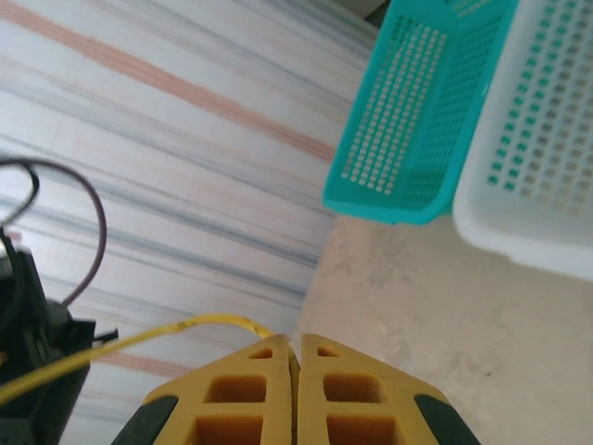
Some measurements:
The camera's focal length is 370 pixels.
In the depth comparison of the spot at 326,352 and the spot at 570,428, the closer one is the spot at 326,352.
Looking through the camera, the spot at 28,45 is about 59.8 cm away.
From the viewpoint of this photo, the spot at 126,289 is 68.9 cm away.
